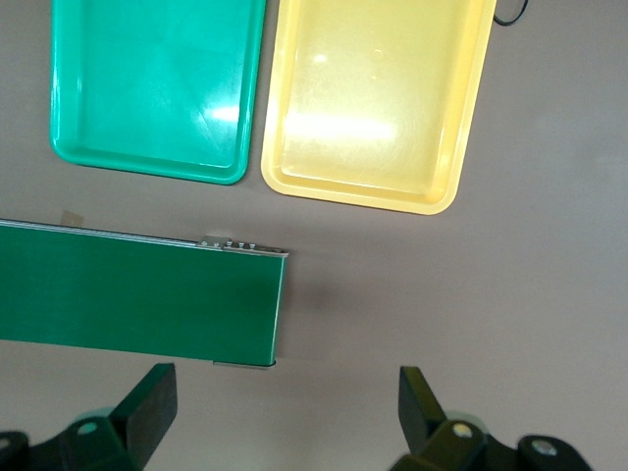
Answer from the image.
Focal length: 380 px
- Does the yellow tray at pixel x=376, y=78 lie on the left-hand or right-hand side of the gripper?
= right
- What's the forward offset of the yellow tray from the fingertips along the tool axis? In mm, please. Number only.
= 371
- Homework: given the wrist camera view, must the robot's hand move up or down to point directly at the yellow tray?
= up
